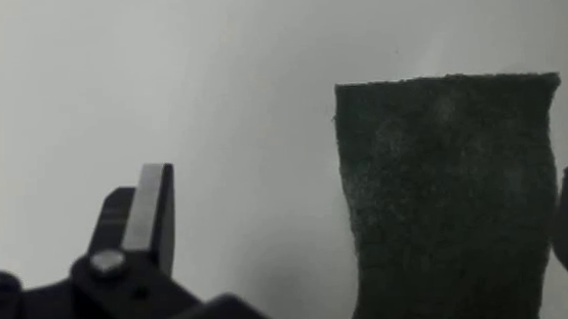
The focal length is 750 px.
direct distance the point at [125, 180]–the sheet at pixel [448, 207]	13.8 centimeters
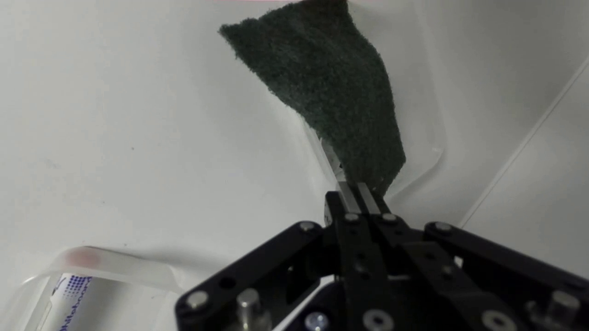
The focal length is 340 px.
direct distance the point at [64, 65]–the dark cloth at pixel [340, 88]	17.4 centimeters
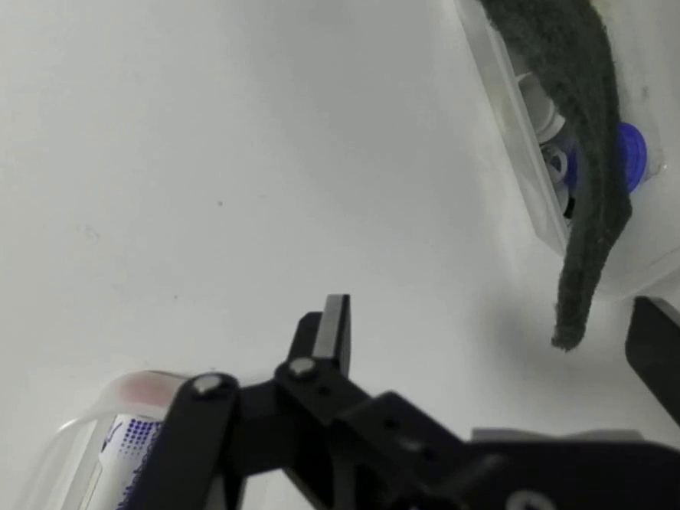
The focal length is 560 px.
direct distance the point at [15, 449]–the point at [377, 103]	20.9 centimeters
